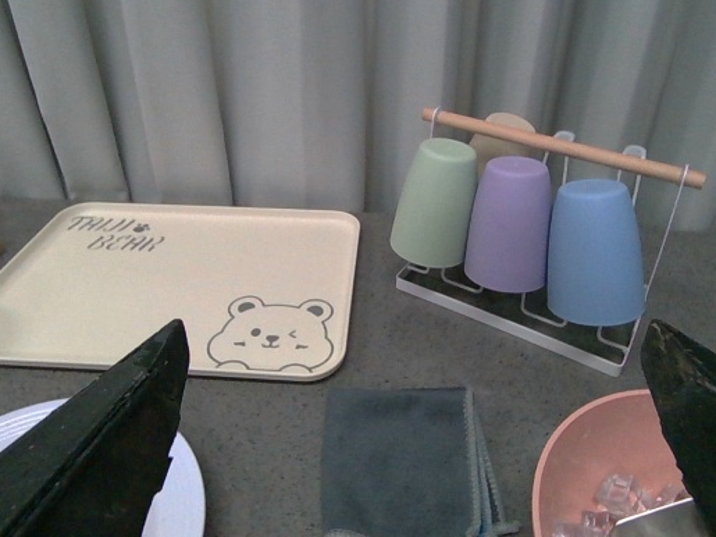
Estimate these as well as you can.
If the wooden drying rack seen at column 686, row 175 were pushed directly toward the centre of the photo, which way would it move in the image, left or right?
Left.

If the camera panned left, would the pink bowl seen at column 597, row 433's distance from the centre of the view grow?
Yes.

